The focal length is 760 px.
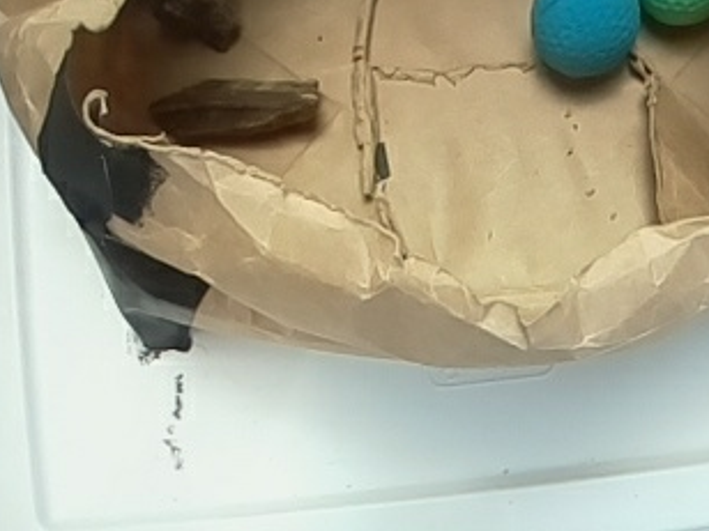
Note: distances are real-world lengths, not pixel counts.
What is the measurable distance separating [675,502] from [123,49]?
0.274 m

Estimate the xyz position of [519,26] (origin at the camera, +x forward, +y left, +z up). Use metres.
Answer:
(0.306, -0.065, 0.095)

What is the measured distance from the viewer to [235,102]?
0.978ft

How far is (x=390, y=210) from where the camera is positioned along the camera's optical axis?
0.294 m

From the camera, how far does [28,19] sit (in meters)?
0.206

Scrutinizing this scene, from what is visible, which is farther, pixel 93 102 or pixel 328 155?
pixel 328 155

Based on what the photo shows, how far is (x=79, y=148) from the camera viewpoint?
0.613 ft

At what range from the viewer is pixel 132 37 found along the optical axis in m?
0.314

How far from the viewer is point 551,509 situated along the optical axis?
0.267m

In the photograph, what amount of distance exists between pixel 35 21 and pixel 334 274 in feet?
0.345

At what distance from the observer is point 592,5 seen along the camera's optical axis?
0.266m

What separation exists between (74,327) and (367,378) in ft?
0.377

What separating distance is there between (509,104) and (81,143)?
0.171 m

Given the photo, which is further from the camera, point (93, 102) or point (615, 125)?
point (615, 125)

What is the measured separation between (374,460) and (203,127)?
14.2 centimetres

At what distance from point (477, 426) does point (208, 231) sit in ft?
0.461

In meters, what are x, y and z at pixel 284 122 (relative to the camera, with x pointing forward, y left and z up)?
(0.297, 0.027, 0.054)

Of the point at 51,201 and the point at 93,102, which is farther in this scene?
the point at 51,201

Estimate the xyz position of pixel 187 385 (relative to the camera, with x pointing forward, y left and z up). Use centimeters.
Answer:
(29.2, 6.4, -4.5)

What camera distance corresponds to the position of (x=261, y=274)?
0.588ft

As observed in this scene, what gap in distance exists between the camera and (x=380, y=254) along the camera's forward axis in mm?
169
